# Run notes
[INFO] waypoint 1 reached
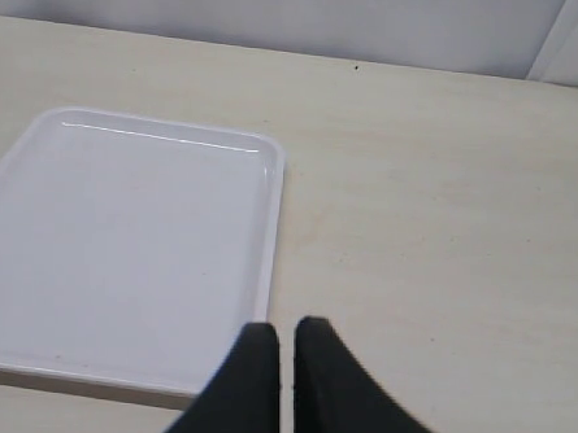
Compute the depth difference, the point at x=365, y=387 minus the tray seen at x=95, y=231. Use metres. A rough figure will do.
-0.32 m.
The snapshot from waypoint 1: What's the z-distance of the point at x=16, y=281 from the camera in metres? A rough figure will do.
0.37 m.
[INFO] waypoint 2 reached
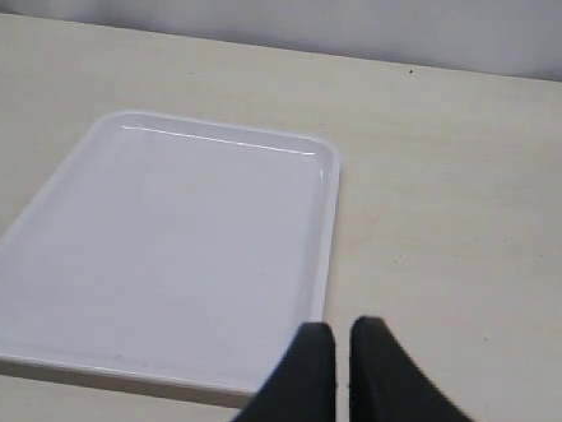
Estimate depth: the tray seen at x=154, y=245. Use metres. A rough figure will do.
0.41 m.
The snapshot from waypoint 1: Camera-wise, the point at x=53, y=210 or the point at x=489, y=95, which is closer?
The point at x=53, y=210.
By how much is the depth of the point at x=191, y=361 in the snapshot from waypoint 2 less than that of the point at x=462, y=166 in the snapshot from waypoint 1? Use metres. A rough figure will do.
0.21 m.
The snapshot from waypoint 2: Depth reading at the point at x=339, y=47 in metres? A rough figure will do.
0.69 m.
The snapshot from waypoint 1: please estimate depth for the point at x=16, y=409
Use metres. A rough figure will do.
0.30 m.
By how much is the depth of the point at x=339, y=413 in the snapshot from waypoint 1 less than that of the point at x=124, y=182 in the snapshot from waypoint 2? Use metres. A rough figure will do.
0.38 m.
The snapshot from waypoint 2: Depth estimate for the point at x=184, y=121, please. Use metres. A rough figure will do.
0.53 m.
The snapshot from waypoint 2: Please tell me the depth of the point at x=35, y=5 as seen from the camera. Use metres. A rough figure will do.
0.72 m.
